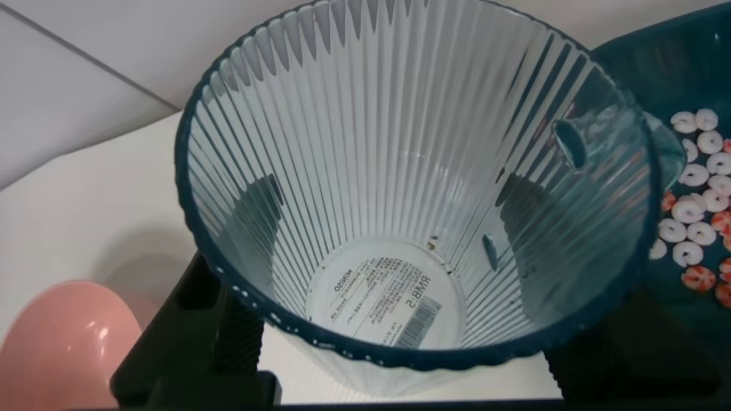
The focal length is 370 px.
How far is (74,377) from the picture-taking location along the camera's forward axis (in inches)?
13.21

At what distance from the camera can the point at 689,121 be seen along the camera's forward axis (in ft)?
0.879

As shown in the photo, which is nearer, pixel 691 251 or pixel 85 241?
pixel 691 251

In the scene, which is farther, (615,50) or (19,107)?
(19,107)

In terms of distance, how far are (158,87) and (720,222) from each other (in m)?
0.499

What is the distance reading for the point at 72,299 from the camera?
1.050 feet

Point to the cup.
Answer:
[423,136]

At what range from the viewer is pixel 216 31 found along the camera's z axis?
354 millimetres

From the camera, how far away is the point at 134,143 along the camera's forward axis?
0.403 meters

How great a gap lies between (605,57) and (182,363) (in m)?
0.265

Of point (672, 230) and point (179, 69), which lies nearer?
point (672, 230)

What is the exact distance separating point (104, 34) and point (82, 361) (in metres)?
0.298

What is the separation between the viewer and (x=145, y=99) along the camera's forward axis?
0.397 m

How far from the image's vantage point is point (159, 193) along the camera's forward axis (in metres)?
0.384

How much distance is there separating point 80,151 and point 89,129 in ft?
0.107

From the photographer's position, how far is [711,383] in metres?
0.062

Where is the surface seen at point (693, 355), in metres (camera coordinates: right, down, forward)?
(0.060, 0.027, 0.065)

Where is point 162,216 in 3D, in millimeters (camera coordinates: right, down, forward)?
(-201, 12, 377)
